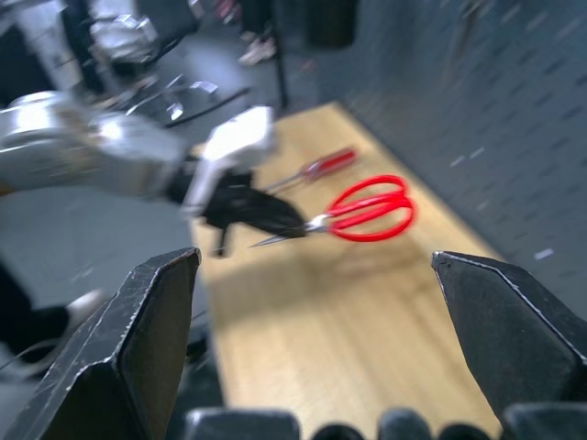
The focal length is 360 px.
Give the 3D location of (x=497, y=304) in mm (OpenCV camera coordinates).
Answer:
(44, 18, 76)

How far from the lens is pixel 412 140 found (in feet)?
1.509

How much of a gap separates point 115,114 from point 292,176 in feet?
0.785

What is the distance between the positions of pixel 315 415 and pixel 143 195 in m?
0.232

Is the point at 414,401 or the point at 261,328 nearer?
the point at 414,401

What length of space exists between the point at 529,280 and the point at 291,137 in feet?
1.739

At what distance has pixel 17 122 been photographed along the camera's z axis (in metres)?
0.262

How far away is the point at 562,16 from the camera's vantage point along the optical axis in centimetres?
24.0

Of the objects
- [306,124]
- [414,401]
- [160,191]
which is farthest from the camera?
[306,124]

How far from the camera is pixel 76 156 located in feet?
0.905

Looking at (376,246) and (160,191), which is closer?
(160,191)

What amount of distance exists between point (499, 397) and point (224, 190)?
26.9 cm

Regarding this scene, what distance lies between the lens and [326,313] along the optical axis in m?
0.334

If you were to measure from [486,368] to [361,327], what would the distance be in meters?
0.249

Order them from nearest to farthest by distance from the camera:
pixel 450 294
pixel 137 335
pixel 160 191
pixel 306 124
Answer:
1. pixel 137 335
2. pixel 450 294
3. pixel 160 191
4. pixel 306 124

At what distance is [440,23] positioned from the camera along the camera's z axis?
1.132 feet

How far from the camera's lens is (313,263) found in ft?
1.241

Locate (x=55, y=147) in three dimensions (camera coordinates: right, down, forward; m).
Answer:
(-0.173, -0.054, 0.266)

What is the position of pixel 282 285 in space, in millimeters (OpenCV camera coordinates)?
(-6, 65, 362)

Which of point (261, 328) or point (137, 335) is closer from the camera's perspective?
point (137, 335)

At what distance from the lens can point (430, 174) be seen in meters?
0.441

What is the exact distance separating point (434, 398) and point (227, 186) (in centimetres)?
23.5

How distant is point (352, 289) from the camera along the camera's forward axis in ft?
1.151
